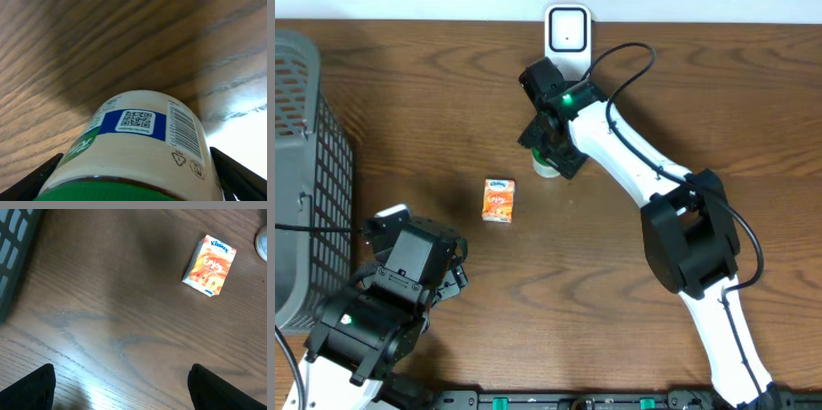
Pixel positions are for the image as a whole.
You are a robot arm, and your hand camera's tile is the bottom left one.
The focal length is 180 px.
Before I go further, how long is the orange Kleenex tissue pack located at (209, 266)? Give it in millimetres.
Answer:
75 millimetres
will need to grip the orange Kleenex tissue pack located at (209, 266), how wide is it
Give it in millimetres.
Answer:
52 millimetres
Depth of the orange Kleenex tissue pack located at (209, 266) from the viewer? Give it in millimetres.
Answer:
249 millimetres
